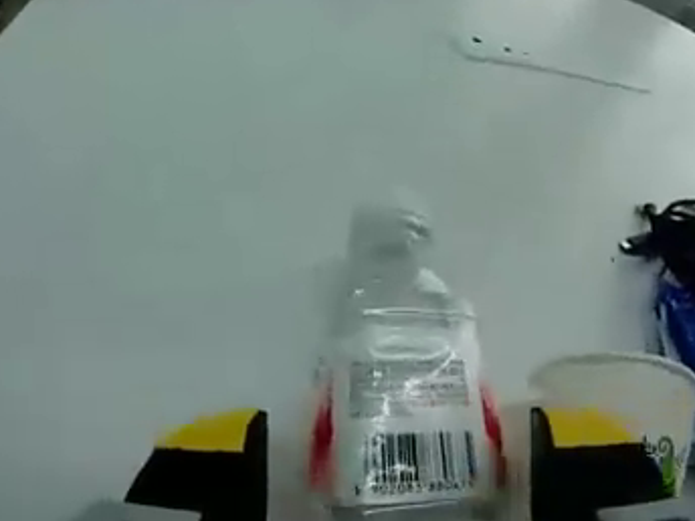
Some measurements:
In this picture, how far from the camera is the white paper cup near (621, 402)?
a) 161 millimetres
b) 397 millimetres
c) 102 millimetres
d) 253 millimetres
c) 102 millimetres
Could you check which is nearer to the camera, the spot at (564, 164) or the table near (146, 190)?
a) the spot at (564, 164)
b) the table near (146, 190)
b) the table near (146, 190)
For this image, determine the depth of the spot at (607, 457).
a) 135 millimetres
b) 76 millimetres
b) 76 millimetres
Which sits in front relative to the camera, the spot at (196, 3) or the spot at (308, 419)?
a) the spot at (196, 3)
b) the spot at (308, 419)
b) the spot at (308, 419)
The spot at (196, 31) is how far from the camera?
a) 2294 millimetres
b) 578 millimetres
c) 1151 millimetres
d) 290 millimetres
d) 290 millimetres
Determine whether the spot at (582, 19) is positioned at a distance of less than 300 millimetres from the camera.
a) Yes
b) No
b) No
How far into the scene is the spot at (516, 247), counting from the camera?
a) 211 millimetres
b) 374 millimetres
a) 211 millimetres
